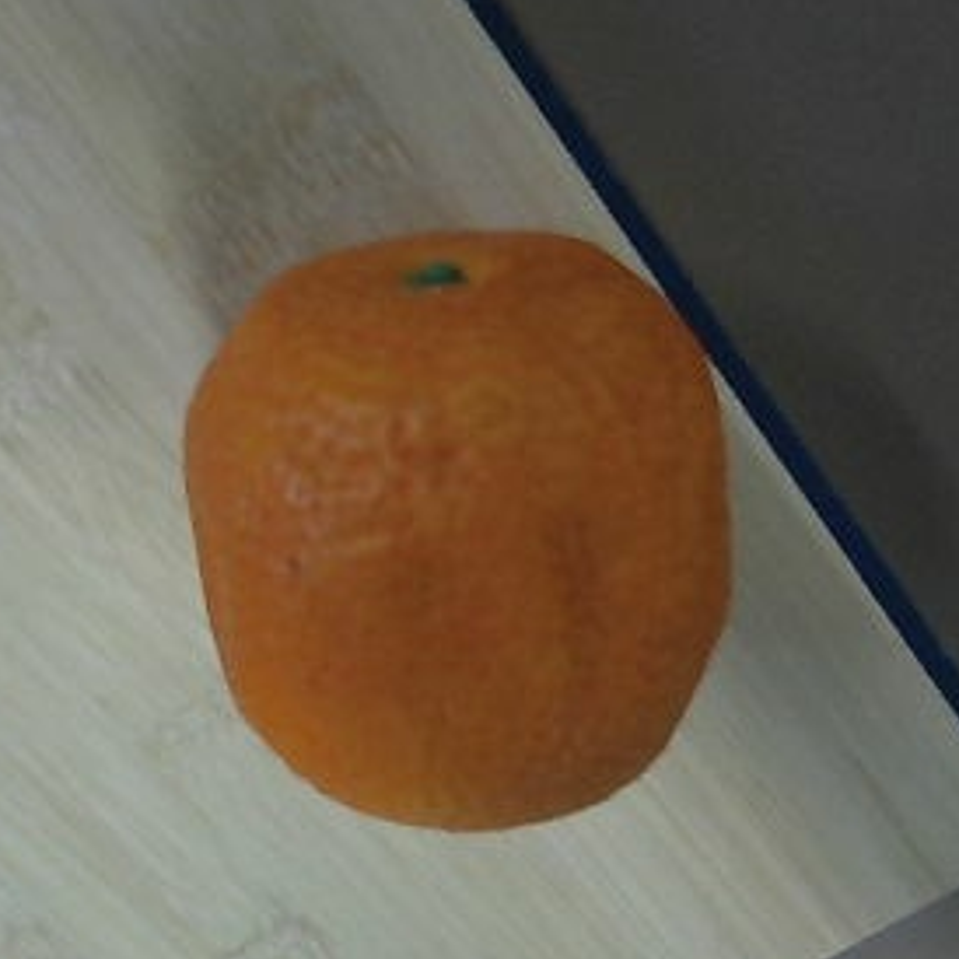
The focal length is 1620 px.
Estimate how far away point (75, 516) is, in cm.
25.0
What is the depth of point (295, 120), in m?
0.224
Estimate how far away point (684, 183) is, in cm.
23.9
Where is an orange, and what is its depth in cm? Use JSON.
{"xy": [467, 533], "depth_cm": 18.5}
